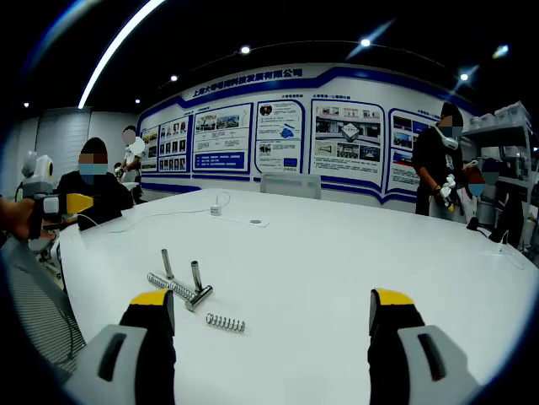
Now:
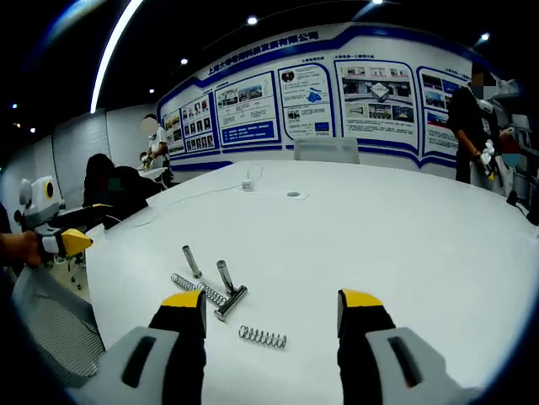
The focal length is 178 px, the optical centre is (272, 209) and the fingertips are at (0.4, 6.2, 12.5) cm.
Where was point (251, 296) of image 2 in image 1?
[216, 294]
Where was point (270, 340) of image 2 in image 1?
[232, 325]
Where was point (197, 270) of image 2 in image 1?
[170, 272]
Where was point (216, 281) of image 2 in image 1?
[187, 281]
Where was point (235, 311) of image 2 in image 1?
[202, 305]
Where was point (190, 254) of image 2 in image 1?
[167, 257]
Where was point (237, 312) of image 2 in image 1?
[204, 305]
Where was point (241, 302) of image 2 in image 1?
[207, 298]
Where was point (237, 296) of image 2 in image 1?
[203, 293]
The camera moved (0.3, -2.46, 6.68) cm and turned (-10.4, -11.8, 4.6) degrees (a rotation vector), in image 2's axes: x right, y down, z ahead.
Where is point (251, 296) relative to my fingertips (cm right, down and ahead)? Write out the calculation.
Match in image 1: (216, 294)
Lens distortion: too large to triangulate
Depth by eye: about 22.1 cm
Right of the camera: about -2.8 cm
Down from the camera: about 11.8 cm
From the fingertips = (right, down, depth) - fingertips = (-2.8, 11.8, 22.1) - (0.4, 6.2, 12.5) = (-3.2, 5.6, 9.6) cm
Would the fingertips close on that exact spot? no
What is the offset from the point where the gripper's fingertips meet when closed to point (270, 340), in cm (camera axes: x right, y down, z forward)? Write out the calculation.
Match in image 1: (232, 325)
Lens distortion: large, but it mostly cancels out here
Without the rotation = (232, 325) rotated by (10.4, 11.8, -4.6) degrees = (278, 283)
Shift in y = 283 - 340 = -57 px
Pixels from centre = 283 - 209 = 74 px
Depth = (focal length * move down - pixels from centre * move ahead) / shift = (178 * (-2.46) - 74 * 6.68) / (-57) = (-437.88 - 494.32) / (-57) = -932.2 / (-57) = 16.4 cm
Right of the camera: about -0.2 cm
Down from the camera: about 15.1 cm
From the fingertips = (right, down, depth) - fingertips = (-0.2, 15.1, 16.4) - (0.4, 6.2, 12.5) = (-0.6, 8.9, 3.9) cm
Would the fingertips close on that exact spot? no
